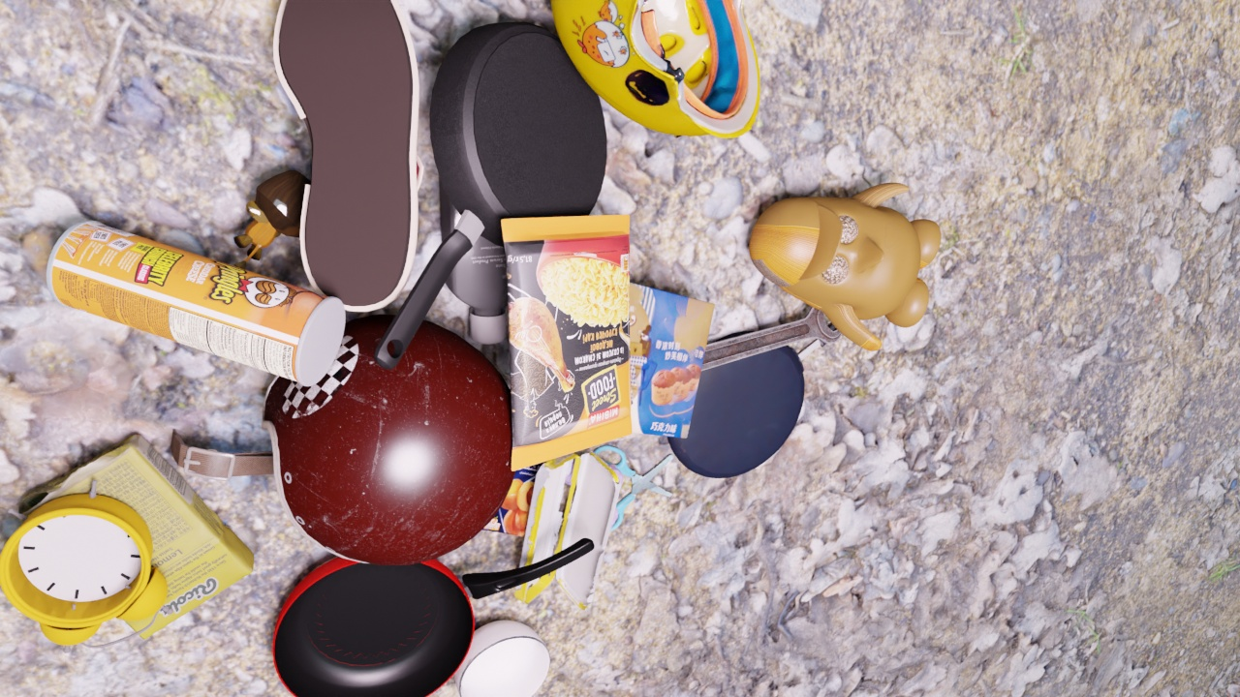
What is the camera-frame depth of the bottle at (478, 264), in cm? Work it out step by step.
Opposite edges: (442, 185), (502, 342)
True size parallel to the image plane ≈ 16.8 cm
Size in pixels = √((502 - 442)² + (342 - 185)²) = 168 px
Focal length ≈ 890 px
Distance = focal length · true size / size in pixels = 890 · 16.8 / 168 = 89.0 cm
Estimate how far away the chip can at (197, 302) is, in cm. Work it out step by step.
Opposite edges: (48, 255), (340, 347)
True size parallel to the image plane ≈ 24.8 cm
Size in pixels = √((340 - 48)² + (347 - 255)²) = 306 px
Distance = focal length · true size / size in pixels = 890 · 24.8 / 306 = 72.1 cm
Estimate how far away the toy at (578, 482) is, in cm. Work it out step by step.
Opposite edges: (578, 458), (622, 517)
True size parallel to the image plane ≈ 8.6 cm
Size in pixels = √((622 - 578)² + (517 - 458)²) = 74 px
Distance = focal length · true size / size in pixels = 890 · 8.6 / 74 = 103.4 cm
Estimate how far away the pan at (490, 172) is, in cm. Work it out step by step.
Opposite edges: (543, 28), (475, 343)
True size parallel to the image plane ≈ 28.3 cm
Size in pixels = √((543 - 475)² + (343 - 28)²) = 322 px
Distance = focal length · true size / size in pixels = 890 · 28.3 / 322 = 78.2 cm
